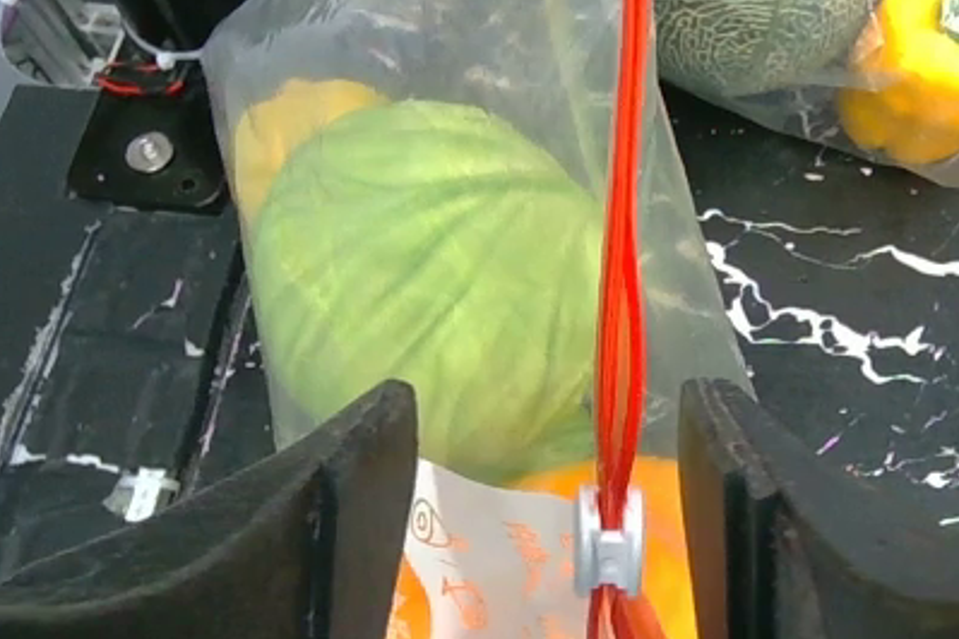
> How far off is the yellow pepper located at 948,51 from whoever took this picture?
0.347 m
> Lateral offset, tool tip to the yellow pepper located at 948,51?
Right: 0.140 m
